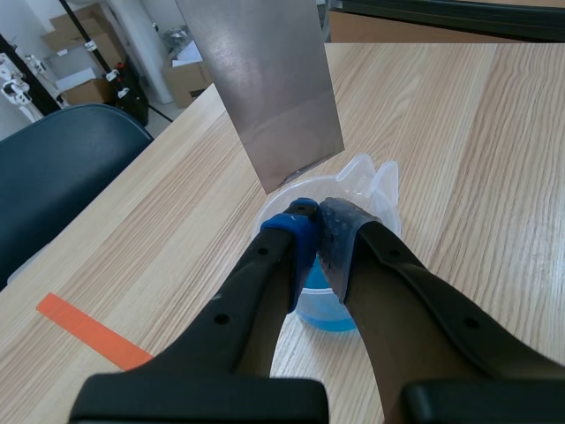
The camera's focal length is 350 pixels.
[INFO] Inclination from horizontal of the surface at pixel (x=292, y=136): 84 deg
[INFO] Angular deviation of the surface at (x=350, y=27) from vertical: 17 deg
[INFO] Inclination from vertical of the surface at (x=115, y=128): 34 deg
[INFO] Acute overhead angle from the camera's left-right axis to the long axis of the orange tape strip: 29 deg
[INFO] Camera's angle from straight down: 44 deg
